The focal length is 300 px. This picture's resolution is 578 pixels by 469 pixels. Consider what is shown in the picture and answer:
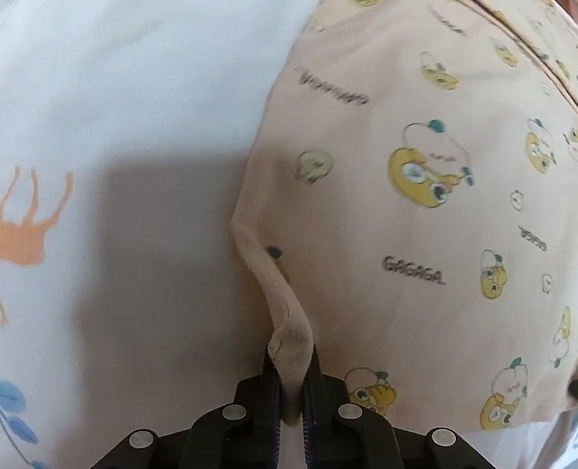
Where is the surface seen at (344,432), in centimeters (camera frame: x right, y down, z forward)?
(1.5, 5.3, 6.8)

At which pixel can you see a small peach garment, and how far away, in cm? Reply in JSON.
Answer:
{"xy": [440, 244], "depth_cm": 14.3}

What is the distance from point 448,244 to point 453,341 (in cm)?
5.2

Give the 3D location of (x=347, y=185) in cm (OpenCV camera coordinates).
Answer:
(2.7, -2.3, 14.0)

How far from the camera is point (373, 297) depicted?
134 mm

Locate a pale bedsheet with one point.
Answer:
(120, 86)

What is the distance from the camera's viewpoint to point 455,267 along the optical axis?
0.14m

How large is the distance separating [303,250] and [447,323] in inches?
3.36

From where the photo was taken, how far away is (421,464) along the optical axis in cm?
5.7

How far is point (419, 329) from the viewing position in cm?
13.6

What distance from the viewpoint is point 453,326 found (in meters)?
0.14

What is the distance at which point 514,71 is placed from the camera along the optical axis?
197 millimetres

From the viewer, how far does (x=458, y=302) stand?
0.465 ft

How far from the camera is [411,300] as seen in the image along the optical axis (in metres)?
0.14
